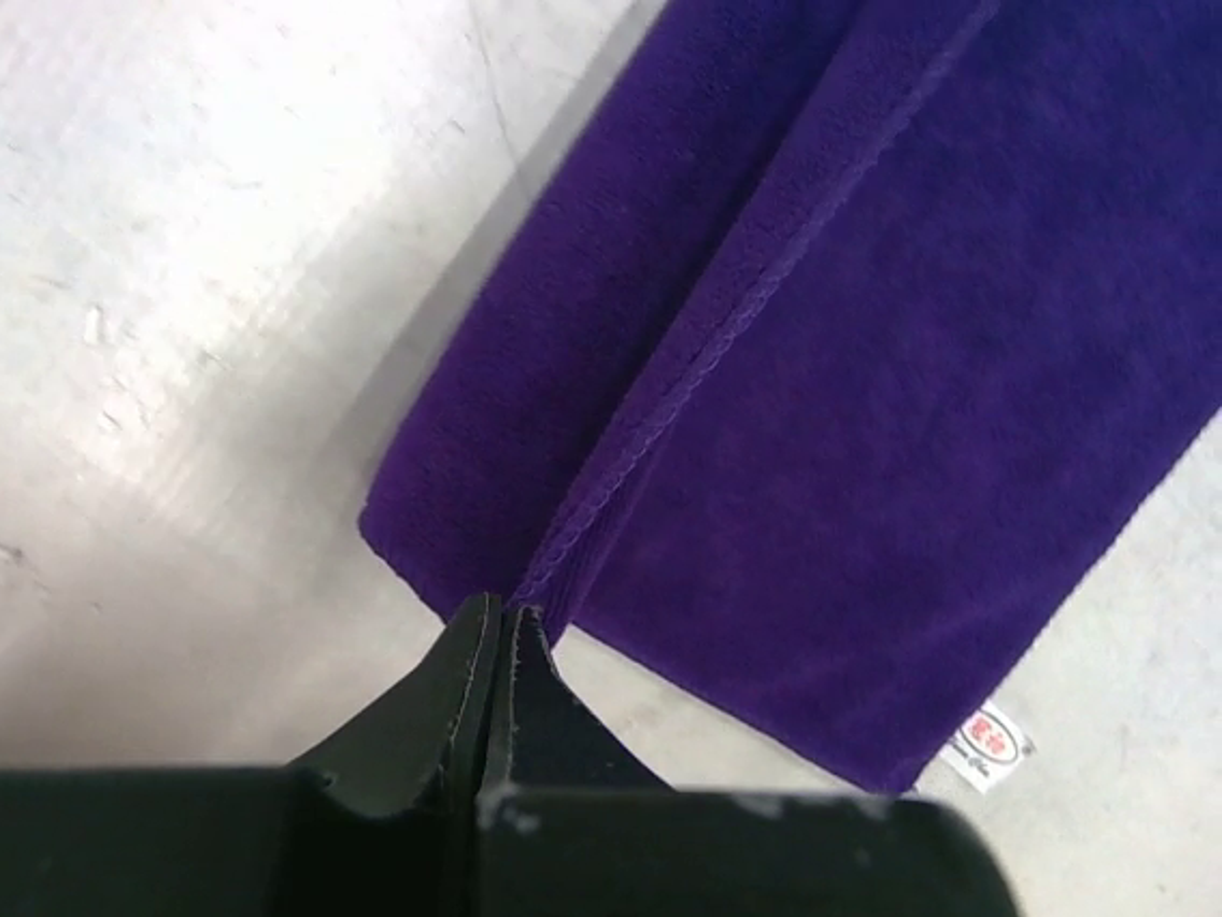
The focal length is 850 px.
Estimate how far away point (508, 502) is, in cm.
20.7
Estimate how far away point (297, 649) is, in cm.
22.0
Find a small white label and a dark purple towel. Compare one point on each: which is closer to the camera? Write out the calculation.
Small white label: pixel (986, 752), depth ≈ 27.0 cm
Dark purple towel: pixel (842, 345), depth ≈ 21.8 cm
Comparison: 21.8 < 27.0
Closer: dark purple towel
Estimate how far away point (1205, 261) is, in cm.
22.2
